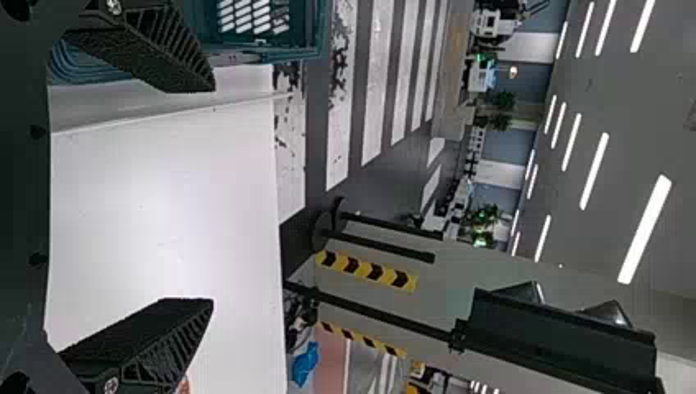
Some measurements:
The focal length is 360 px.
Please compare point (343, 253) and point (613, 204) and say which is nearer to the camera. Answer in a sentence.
Point (343, 253) is closer to the camera.
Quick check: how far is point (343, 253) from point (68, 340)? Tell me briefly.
Roughly 2.48 m in a straight line.
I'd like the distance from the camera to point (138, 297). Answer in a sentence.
I'd say 0.44 m.
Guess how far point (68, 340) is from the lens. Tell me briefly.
0.37 m from the camera.
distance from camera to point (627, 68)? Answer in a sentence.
I'd estimate 5.02 m.
